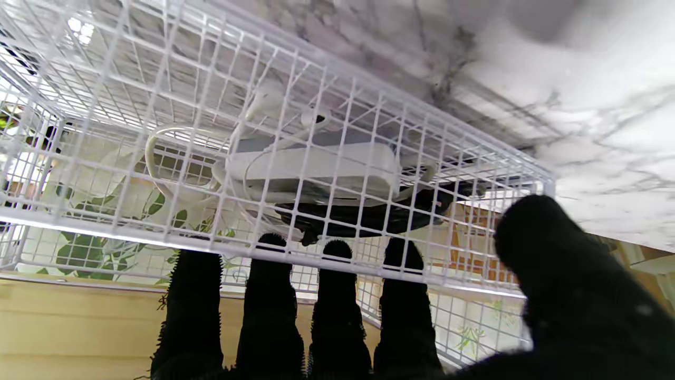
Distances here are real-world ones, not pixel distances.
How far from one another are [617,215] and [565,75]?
13.17 inches

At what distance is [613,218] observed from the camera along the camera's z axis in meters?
0.361

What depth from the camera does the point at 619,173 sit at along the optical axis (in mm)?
228

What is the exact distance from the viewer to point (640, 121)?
0.154 metres

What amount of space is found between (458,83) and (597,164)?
0.514 ft

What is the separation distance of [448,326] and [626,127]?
0.551m

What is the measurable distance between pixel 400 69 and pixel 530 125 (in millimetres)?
100

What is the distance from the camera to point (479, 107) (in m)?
0.171

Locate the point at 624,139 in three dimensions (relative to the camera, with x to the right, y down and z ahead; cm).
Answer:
(18.2, -3.4, 17.6)

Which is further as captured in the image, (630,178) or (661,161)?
(630,178)

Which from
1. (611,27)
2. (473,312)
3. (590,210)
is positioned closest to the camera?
(611,27)

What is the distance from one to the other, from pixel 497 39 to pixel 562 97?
61 millimetres

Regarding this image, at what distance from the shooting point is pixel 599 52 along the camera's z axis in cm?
11.5

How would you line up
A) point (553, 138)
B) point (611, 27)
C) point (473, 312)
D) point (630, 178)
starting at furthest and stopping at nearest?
point (473, 312) > point (630, 178) > point (553, 138) > point (611, 27)

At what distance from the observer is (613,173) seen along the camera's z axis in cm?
22.8

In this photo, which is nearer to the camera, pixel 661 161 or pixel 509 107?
pixel 509 107

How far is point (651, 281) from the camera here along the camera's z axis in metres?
0.846

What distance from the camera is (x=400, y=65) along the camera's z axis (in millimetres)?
144

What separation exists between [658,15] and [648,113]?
3.07 inches

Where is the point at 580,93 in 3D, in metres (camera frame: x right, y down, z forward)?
(0.125, -0.049, 0.141)

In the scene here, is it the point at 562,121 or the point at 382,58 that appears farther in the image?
the point at 562,121

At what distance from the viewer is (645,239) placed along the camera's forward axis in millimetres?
449

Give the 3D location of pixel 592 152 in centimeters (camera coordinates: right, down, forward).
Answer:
(18.6, -2.9, 20.1)
